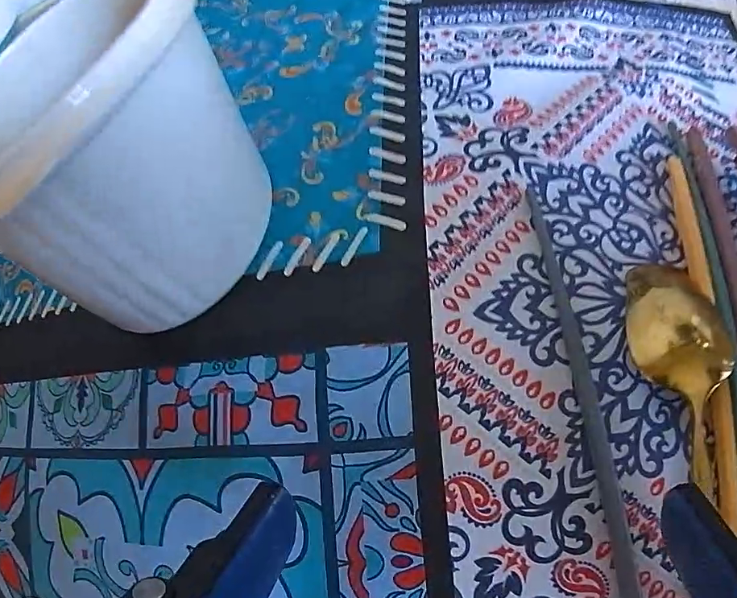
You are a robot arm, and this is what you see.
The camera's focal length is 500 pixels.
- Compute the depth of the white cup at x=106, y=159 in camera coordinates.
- About 9.7 cm.
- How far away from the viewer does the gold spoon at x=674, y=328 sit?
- About 12.6 cm.
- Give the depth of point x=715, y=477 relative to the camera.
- About 10.8 cm.
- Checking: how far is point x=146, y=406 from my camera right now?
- About 15.3 cm.
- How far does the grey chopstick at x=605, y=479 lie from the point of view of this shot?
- About 11.5 cm.
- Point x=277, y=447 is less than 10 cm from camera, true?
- No.
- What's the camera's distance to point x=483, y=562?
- About 11.4 cm.
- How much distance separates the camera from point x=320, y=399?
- About 14.2 cm.
